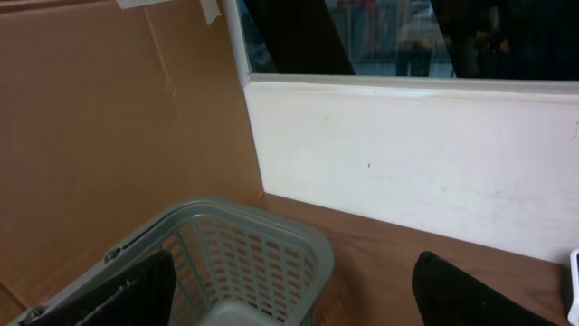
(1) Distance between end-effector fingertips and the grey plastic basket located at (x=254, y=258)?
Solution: Around 17.0 inches
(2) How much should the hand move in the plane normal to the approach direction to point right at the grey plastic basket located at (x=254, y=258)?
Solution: Left: 2.5 inches / down: 11.6 inches
